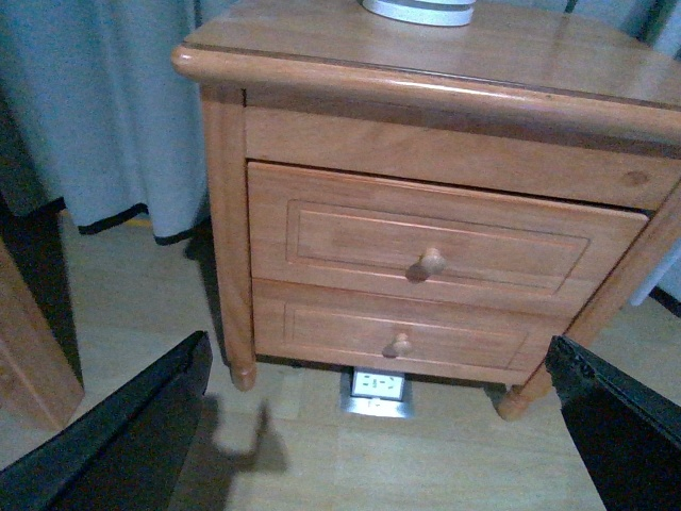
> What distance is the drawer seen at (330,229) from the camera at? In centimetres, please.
40.9 cm
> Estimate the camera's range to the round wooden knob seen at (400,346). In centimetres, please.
50.3 cm
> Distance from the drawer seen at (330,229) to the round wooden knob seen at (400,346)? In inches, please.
7.1 in
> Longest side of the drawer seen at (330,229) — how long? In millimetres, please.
356 mm
